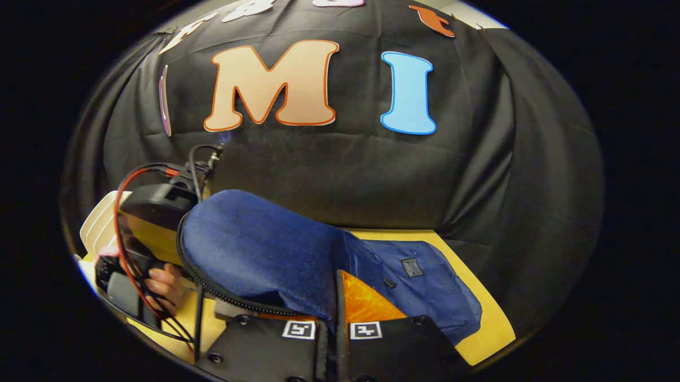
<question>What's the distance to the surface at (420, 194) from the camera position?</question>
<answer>The depth is 516 millimetres.</answer>
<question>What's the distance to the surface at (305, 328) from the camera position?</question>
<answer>The depth is 61 millimetres.</answer>
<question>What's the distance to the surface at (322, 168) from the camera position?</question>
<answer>The depth is 485 millimetres.</answer>
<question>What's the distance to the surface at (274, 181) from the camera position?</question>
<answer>The depth is 496 millimetres.</answer>
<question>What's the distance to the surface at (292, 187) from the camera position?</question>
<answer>The depth is 504 millimetres.</answer>
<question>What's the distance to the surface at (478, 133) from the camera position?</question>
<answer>The depth is 441 millimetres.</answer>
